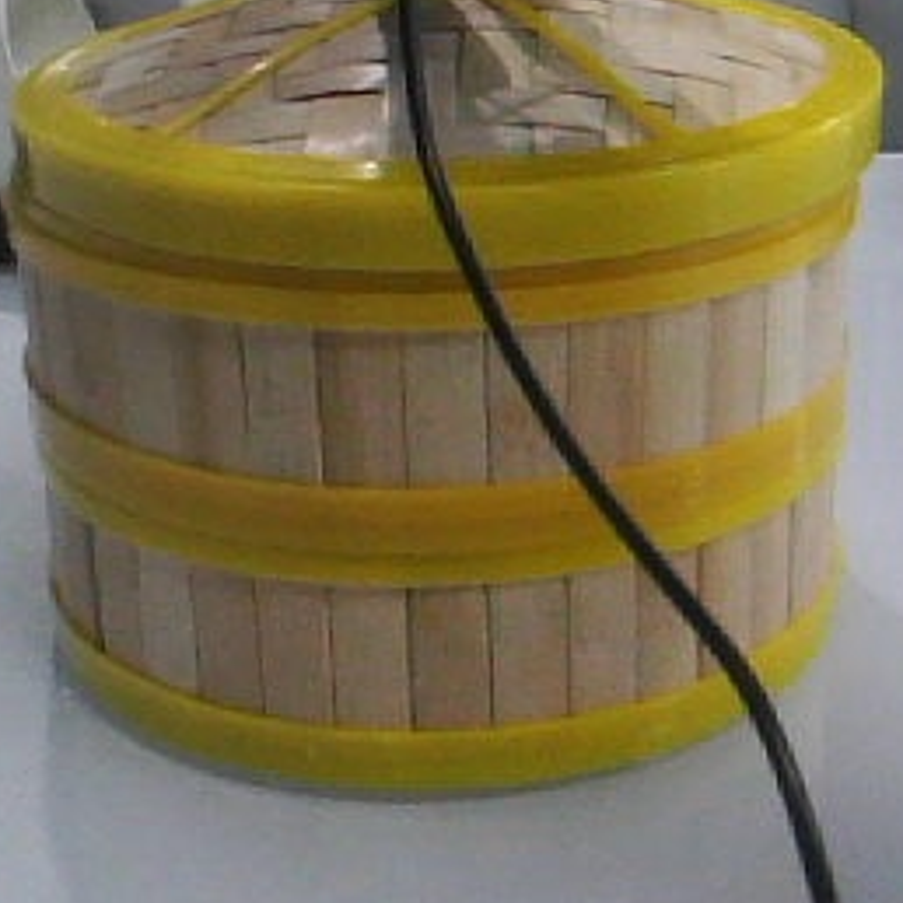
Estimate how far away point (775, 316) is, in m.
0.394
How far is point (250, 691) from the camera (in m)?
0.398
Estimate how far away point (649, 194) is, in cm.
35.4
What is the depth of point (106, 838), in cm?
39.2
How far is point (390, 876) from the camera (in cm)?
38.0
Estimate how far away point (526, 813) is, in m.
0.400
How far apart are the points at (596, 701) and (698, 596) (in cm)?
3.4
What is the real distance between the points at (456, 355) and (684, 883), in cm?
12.5
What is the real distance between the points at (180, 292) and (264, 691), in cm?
9.5
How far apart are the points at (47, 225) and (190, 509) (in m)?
0.073
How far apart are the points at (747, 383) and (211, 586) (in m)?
0.131
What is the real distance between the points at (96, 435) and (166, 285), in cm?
4.9
